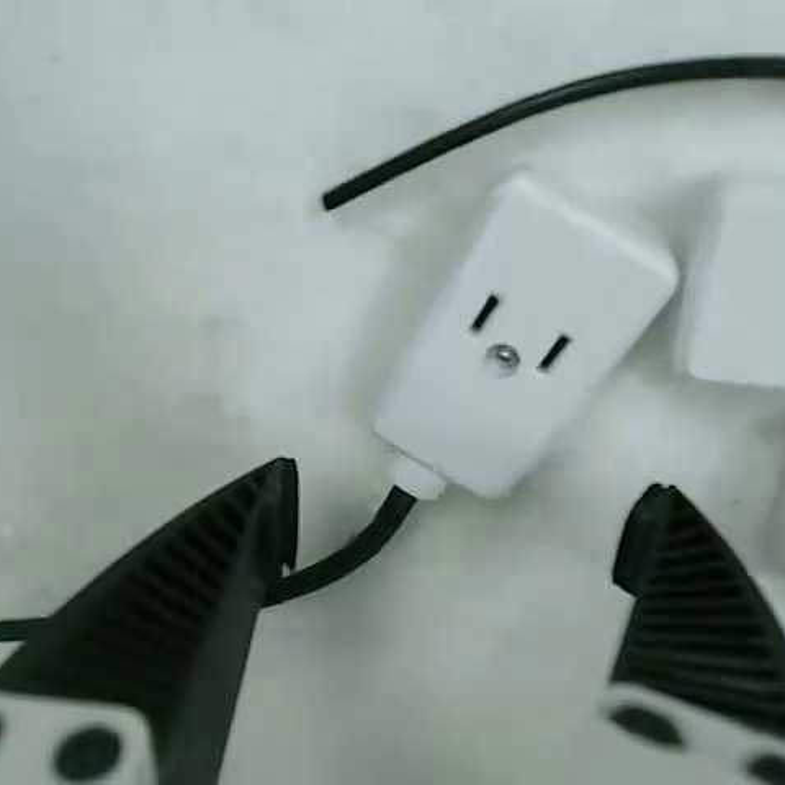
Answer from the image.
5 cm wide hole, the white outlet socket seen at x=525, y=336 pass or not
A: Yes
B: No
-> A
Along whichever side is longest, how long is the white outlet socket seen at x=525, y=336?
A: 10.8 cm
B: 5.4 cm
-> B
